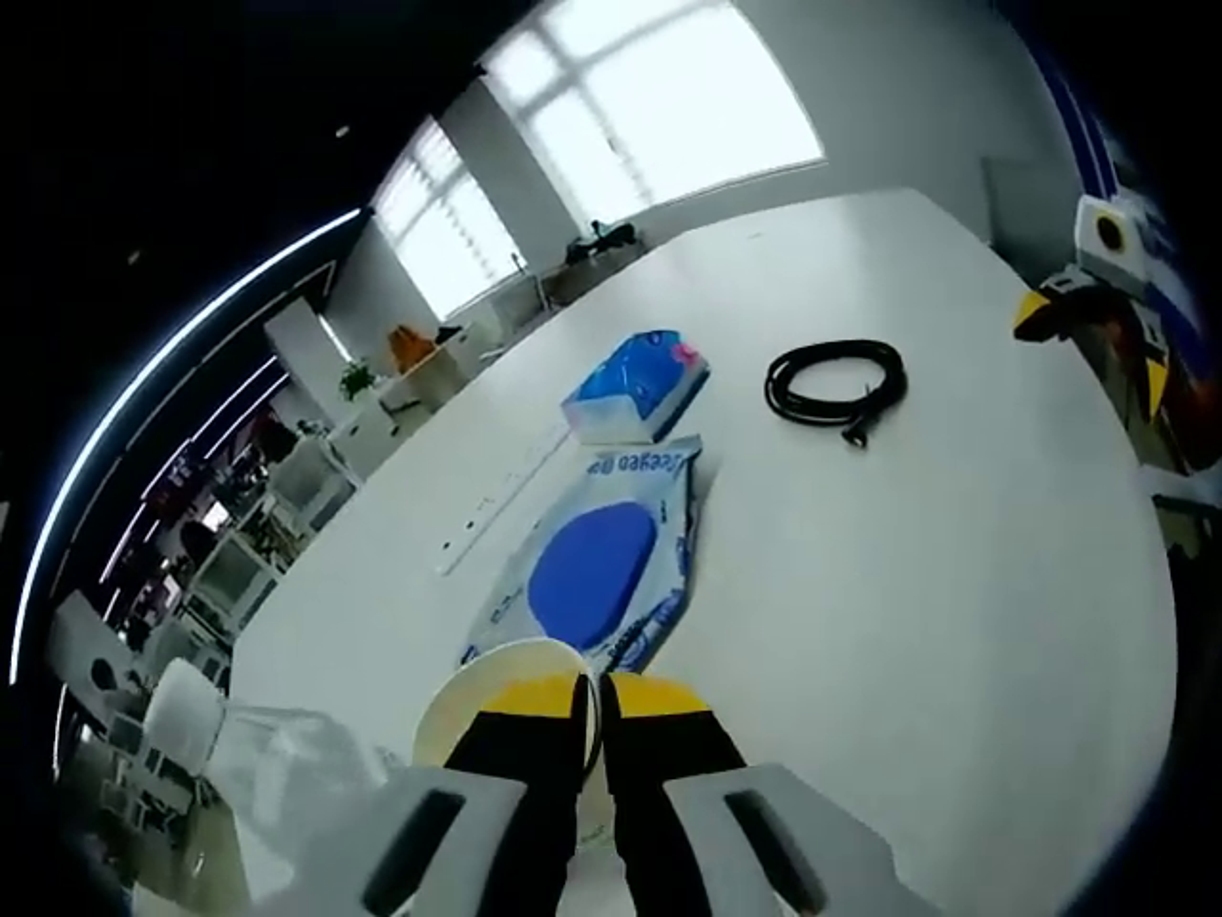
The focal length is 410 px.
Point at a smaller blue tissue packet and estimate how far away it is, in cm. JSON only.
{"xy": [642, 386], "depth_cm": 36.8}
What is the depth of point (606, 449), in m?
0.409
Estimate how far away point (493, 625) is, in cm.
26.3
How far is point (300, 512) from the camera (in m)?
2.196
